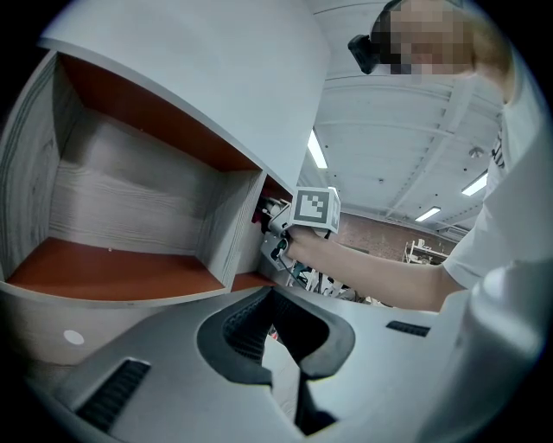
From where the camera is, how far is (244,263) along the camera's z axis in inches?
16.51

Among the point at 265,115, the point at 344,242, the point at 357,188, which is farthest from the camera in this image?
the point at 344,242

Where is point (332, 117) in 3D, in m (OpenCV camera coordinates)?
(0.838, -1.547, 1.534)

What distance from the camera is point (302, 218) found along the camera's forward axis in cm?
20.3

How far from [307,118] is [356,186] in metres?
3.410

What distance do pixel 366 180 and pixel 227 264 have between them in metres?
3.585

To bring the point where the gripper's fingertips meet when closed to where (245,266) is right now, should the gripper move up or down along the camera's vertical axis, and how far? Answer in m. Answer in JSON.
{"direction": "down", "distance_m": 0.102}

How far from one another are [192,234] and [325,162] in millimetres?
2288

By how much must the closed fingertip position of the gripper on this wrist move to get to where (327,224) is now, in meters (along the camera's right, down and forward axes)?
(0.070, -0.049, 0.079)

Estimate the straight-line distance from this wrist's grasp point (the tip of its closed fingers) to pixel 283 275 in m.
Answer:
0.340

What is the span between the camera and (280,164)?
1.492 ft

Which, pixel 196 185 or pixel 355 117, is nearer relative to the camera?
pixel 196 185

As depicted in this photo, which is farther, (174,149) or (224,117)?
(224,117)

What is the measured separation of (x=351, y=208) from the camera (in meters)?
4.639

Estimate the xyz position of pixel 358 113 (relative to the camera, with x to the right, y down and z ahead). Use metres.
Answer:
(1.120, -1.467, 1.289)

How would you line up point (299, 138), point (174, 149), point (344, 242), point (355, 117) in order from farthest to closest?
point (344, 242) > point (355, 117) > point (299, 138) > point (174, 149)

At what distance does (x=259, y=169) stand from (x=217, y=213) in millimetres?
122

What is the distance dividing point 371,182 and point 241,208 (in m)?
3.598

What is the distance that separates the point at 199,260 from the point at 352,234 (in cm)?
532.2

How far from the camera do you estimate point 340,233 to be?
4.776 metres

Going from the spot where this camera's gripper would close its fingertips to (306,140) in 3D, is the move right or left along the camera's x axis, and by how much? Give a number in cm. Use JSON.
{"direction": "right", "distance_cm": 14.2}

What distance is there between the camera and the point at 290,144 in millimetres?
477

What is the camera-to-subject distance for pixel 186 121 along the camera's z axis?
109 millimetres

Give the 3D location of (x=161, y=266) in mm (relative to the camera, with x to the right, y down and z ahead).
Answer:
(-193, 76, 172)

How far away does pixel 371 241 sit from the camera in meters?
4.155

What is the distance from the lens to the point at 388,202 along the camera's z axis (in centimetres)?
319.9

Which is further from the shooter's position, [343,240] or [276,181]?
[343,240]
